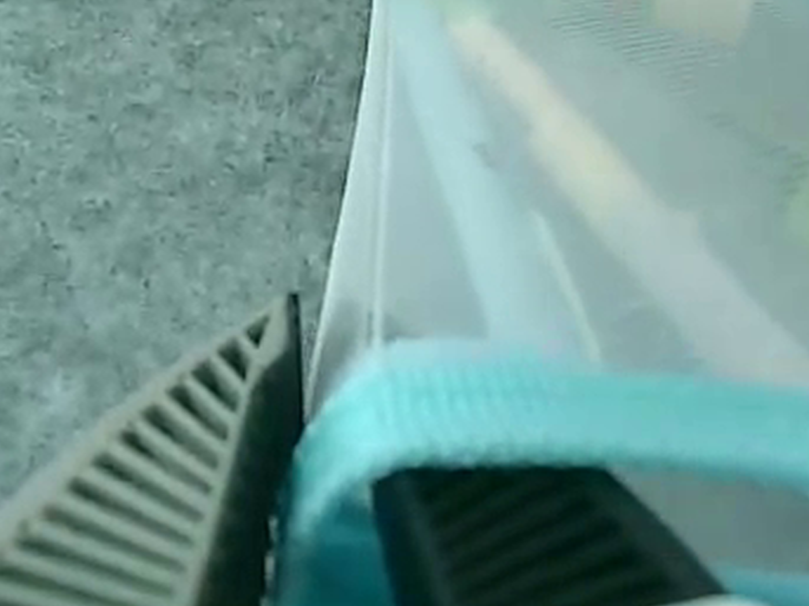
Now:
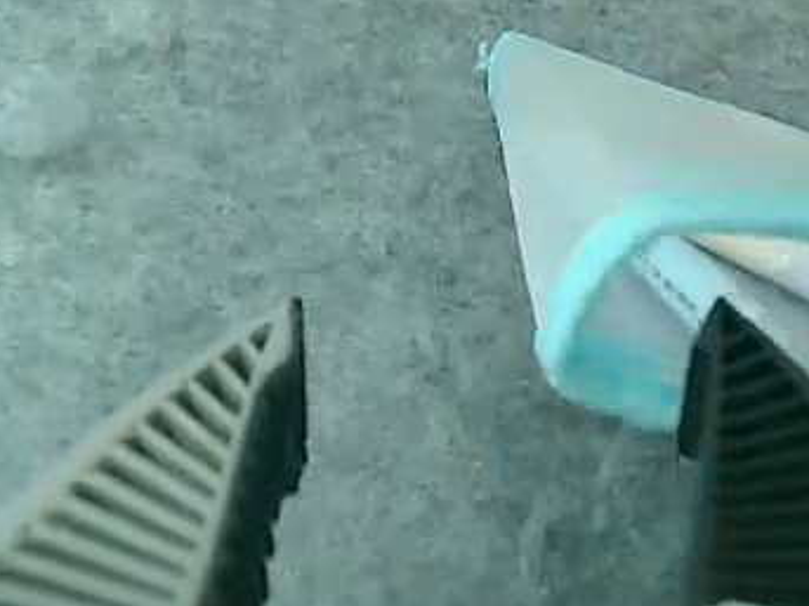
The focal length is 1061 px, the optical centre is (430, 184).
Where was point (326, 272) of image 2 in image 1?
[190, 191]
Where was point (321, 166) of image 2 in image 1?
[176, 63]
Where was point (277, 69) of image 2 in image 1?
out of view
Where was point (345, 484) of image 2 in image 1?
hidden
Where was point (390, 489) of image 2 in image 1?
hidden
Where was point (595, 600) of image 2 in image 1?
hidden
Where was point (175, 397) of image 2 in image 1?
on the gripper
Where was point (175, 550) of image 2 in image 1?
on the gripper
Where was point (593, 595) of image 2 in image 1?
hidden
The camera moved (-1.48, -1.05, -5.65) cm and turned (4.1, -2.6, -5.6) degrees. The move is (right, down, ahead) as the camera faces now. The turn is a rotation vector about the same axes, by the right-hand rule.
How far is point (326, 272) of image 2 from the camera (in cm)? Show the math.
Same point in image 1: (190, 191)
Lens distortion: small
Without the rotation = (190, 191) rotated by (-4.1, 2.6, 5.6) degrees = (236, 246)
Disparity in x = 236 - 326 = -90 px
Pixels from centre = 236 - 430 = -194 px
Depth = (focal length · move right - pixels from centre · move ahead) / disparity = (1061 · (-1.48) - (-194) · (-5.65)) / (-90) = (-1570.28 - 1096.1) / (-90) = -2666.38 / (-90) = 29.6 cm
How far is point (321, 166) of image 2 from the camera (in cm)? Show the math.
Same point in image 1: (176, 63)
Lens distortion: small
Without the rotation = (176, 63) rotated by (-4.1, 2.6, 5.6) degrees = (237, 119)
Disparity in x = 237 - 321 = -84 px
Pixels from centre = 237 - 430 = -193 px
Depth = (focal length · move right - pixels from centre · move ahead) / disparity = (1061 · (-1.48) - (-193) · (-5.65)) / (-84) = (-1570.28 - 1090.45) / (-84) = -2660.73 / (-84) = 31.7 cm
